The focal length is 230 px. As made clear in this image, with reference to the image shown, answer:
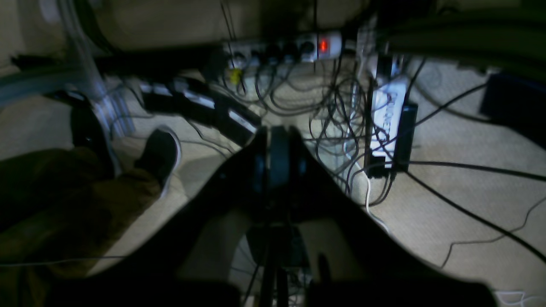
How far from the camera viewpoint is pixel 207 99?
0.468 m

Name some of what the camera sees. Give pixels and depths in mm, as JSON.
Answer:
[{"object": "red switch", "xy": [324, 45], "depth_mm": 391}]

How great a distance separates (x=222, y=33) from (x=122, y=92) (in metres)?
0.252

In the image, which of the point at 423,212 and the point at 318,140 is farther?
the point at 423,212

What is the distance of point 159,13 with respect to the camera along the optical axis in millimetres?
406

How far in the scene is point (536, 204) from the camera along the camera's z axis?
52.7cm

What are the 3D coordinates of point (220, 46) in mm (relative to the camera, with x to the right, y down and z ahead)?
(-102, -198, 420)

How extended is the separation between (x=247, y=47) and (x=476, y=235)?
28.00 inches

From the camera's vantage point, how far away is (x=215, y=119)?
48.4 cm

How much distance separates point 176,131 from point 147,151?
0.094m

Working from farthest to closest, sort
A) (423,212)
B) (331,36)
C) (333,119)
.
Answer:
(423,212) → (333,119) → (331,36)

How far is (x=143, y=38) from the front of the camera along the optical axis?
42.7cm

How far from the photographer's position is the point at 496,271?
2.040ft

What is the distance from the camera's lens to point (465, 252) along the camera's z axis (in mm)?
611

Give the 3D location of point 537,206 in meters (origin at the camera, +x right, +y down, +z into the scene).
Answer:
(0.609, 0.118, 0.529)

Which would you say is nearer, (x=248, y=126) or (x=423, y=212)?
(x=248, y=126)

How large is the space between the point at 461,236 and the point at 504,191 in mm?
153

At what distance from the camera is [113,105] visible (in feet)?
1.624
